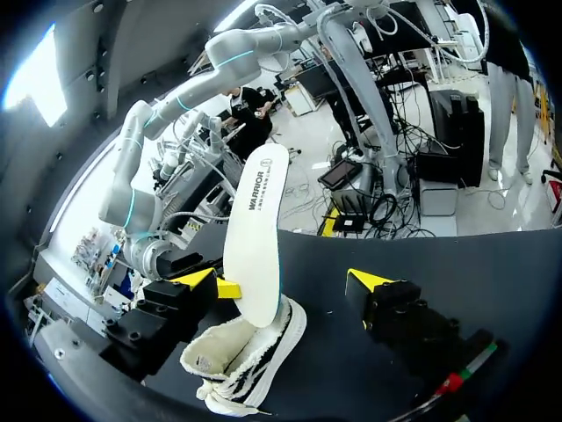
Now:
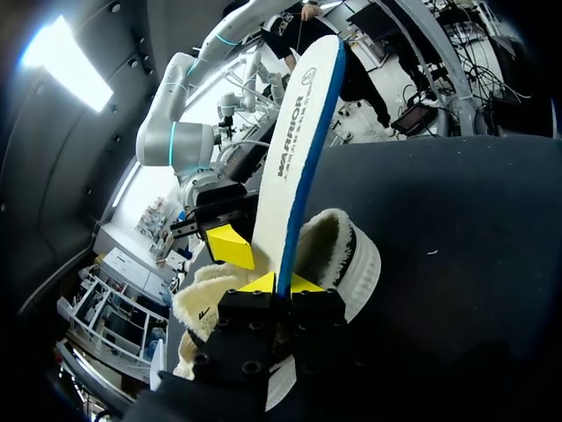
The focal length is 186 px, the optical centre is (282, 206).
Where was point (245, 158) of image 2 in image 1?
[183, 205]
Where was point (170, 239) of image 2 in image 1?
[106, 274]
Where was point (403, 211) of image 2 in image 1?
[315, 287]
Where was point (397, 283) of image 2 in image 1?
[314, 325]
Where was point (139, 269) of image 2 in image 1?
[78, 304]
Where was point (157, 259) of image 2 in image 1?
[95, 295]
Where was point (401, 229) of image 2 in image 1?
[314, 297]
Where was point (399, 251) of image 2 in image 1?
[313, 309]
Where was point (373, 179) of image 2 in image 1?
[298, 265]
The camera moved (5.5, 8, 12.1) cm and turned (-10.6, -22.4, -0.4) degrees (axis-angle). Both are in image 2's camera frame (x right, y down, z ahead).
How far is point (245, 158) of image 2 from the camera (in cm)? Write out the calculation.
In image 1: (183, 205)
Lens distortion: too large to triangulate
Depth ≈ 121.7 cm
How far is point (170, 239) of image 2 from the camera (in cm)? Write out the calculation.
In image 1: (106, 274)
Lens distortion: too large to triangulate
Depth ≈ 397.8 cm
